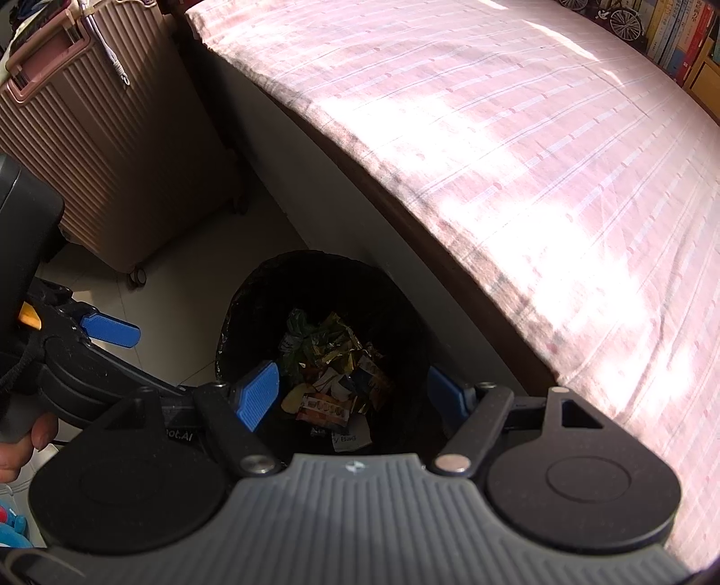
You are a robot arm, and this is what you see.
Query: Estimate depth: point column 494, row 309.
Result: 6.4 in
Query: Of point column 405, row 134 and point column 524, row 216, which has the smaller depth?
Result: point column 524, row 216
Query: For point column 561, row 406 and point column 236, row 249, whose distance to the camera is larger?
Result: point column 236, row 249
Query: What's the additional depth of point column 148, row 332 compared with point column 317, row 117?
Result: 25.3 in
